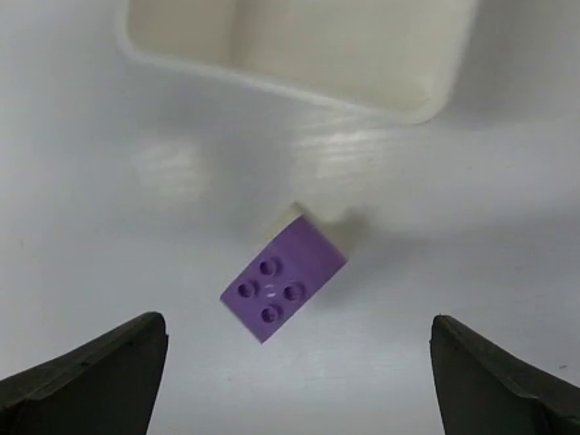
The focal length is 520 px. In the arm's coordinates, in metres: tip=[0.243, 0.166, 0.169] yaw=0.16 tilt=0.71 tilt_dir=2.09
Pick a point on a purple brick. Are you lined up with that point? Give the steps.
Purple brick: at (299, 259)
Where the gripper would land, going straight down: (385, 239)
Gap right in the image ≈ -0.026 m
Gap up in the image ≈ 0.001 m
Image right, in the arm's axes = (cos(yaw), sin(yaw)) = (cos(0.16), sin(0.16)) = (0.987, 0.159)
Image up, in the arm's axes = (-sin(yaw), cos(yaw)) = (-0.159, 0.987)
Move = gap right · image right + gap up · image up = -0.026 · (0.987, 0.159) + 0.001 · (-0.159, 0.987) = (-0.026, -0.003) m
New position = tip + move = (0.243, 0.166) + (-0.026, -0.003) = (0.217, 0.163) m
Length of the move = √((-0.026)² + (-0.003)²) = 0.026 m
Lined up (within 0.02 m)? 0.026 ≥ 0.02, so no
